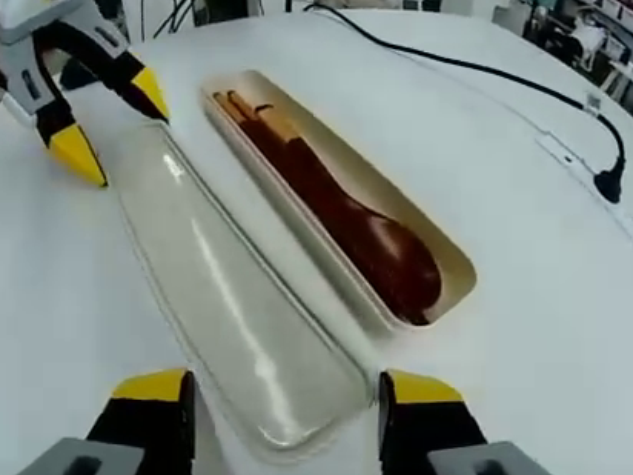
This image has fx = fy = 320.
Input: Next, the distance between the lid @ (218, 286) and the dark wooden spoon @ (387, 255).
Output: ~8.0 cm
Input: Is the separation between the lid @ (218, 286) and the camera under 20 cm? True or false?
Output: true
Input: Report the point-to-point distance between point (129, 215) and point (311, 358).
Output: ~13.2 cm
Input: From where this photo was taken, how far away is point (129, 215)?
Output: ~17.0 cm
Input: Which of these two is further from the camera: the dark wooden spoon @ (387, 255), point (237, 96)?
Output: point (237, 96)
